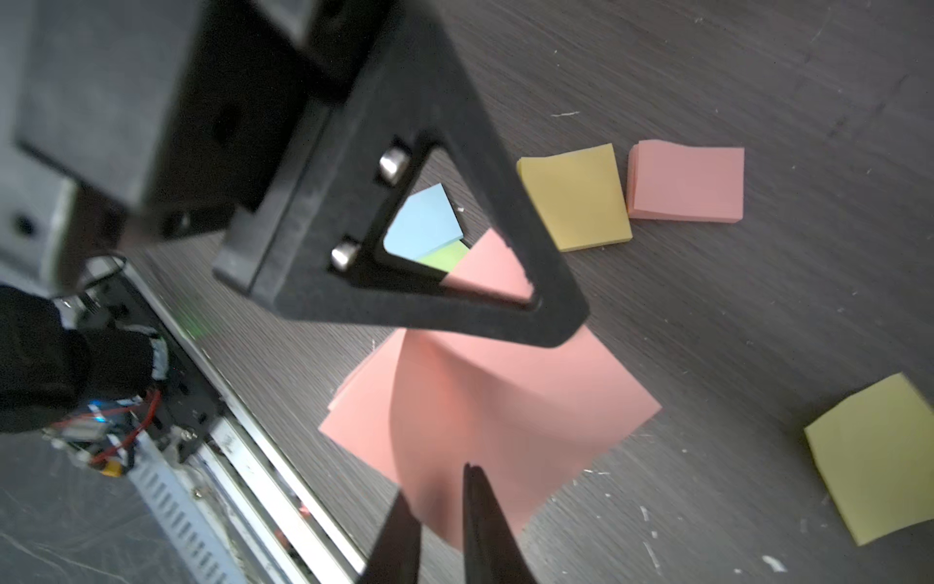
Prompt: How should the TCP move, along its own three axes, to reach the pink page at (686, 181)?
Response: 17.2 centimetres right, then 5.1 centimetres up, then 18.8 centimetres forward

